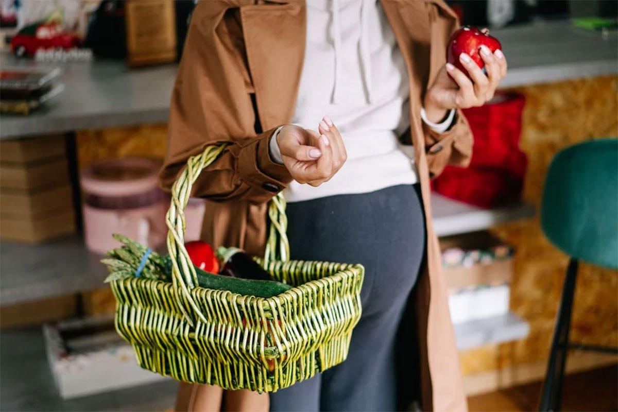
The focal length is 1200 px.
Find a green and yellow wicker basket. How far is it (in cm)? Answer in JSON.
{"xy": [239, 320], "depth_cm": 156.8}
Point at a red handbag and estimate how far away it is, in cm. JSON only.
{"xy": [489, 156], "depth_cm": 242.3}
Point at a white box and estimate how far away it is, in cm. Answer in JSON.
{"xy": [91, 358], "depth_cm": 242.1}
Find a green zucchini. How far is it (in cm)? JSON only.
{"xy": [234, 282], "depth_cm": 162.8}
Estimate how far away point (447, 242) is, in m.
2.586
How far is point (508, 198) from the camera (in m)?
2.456
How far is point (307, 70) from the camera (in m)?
1.754
